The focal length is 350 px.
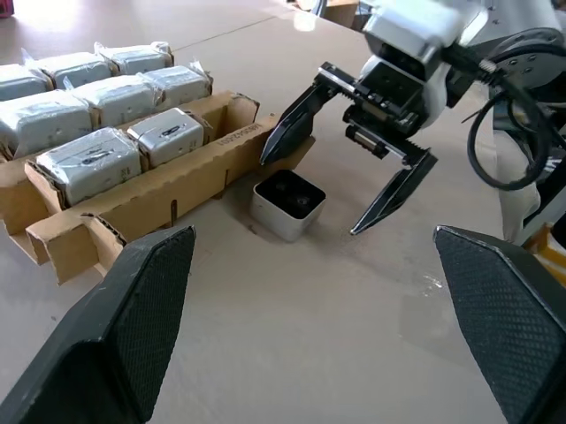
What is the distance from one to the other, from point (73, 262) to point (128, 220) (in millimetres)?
33

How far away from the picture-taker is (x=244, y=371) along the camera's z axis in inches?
6.67

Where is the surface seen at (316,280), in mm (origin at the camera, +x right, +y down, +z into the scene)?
(20, 41, 218)

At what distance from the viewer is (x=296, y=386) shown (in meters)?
0.170

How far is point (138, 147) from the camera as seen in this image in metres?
0.194

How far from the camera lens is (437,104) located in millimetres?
223

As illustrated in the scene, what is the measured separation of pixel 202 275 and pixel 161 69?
18.2cm

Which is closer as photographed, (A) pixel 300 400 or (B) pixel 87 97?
(A) pixel 300 400

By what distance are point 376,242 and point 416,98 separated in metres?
0.100

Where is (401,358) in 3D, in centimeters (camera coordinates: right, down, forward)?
(6.4, 7.9, 19.2)

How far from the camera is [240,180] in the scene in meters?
0.270

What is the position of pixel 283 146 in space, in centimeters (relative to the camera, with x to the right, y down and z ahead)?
(-0.1, -4.8, 25.1)

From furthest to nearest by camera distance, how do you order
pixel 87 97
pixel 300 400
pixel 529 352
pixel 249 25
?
pixel 249 25 > pixel 87 97 > pixel 300 400 > pixel 529 352

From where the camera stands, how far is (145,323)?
68 millimetres

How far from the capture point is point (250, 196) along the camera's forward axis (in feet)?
0.852

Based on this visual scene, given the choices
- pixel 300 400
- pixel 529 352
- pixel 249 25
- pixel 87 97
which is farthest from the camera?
pixel 249 25

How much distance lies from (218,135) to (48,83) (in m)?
0.115

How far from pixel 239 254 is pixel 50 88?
0.535 feet

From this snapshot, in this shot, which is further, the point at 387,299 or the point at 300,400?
the point at 387,299

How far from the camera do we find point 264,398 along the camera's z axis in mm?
162

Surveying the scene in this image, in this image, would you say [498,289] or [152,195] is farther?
[152,195]

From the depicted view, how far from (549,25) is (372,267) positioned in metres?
0.205

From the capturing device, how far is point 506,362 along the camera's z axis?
0.226 ft
